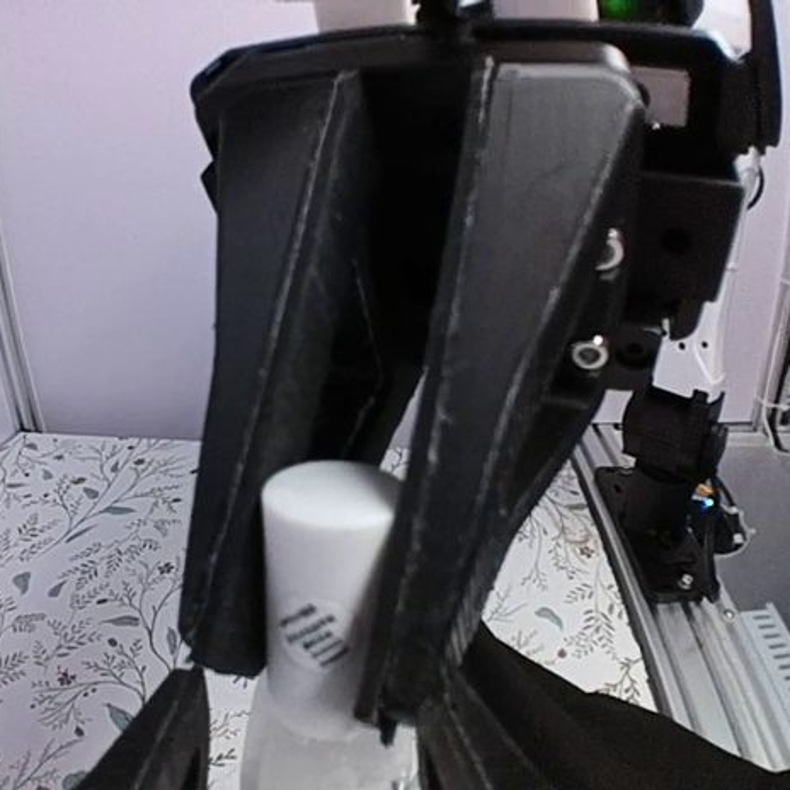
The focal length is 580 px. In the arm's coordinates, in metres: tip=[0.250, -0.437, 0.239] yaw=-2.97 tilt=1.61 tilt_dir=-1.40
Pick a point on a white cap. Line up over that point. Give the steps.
White cap: pixel (329, 511)
Spot straight below the gripper: (313, 694)
Gap right in the image: about 0.005 m
Gap up in the image: about -0.018 m, after correcting for the viewing angle (in raw pixels, the point is above the landing spot)
Image right, in the arm's axes = (cos(yaw), sin(yaw)) = (cos(-2.97), sin(-2.97)) = (-0.985, -0.171)
Image up, in the arm's axes = (-sin(yaw), cos(yaw)) = (0.171, -0.985)
Move = gap right * image right + gap up * image up = 0.005 * (-0.985, -0.171) + (-0.018) * (0.171, -0.985) = (-0.008, 0.017) m
New position = tip + move = (0.250, -0.437) + (-0.008, 0.017) = (0.242, -0.420) m
Distance to move = sqrt((-0.008)^2 + 0.017^2) = 0.019 m
Already lined up (within 0.02 m)? 0.019 < 0.02, so yes
